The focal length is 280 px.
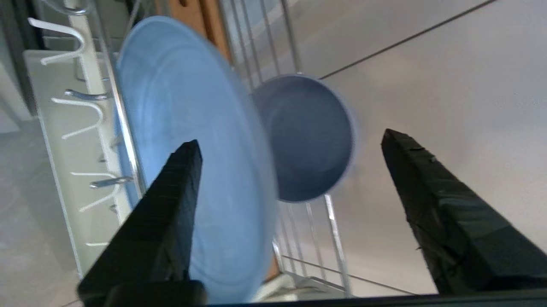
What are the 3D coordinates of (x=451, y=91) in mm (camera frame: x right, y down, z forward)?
(159, -59, 246)

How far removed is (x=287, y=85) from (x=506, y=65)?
168 millimetres

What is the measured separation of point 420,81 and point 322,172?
14.0 cm

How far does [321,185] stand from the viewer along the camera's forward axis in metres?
0.22

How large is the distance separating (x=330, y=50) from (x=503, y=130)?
0.20 m

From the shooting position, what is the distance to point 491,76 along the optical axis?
22.0 cm

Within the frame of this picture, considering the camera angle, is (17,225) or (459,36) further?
(17,225)

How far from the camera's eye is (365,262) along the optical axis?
1.265 ft

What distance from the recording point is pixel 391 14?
0.27 meters

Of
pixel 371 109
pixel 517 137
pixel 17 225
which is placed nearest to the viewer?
pixel 517 137

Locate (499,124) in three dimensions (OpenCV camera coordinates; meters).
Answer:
(0.183, -0.027, 0.224)

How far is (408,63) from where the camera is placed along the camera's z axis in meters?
0.27

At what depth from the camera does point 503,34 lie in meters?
0.21

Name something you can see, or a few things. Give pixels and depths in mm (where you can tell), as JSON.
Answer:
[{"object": "blue-grey bowl", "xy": [306, 136], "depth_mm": 238}, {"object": "light-blue plate", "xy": [183, 127]}]

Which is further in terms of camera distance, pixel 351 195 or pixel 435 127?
pixel 351 195

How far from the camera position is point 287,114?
243 mm

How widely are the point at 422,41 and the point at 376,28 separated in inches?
2.09

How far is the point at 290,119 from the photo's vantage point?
0.794 ft
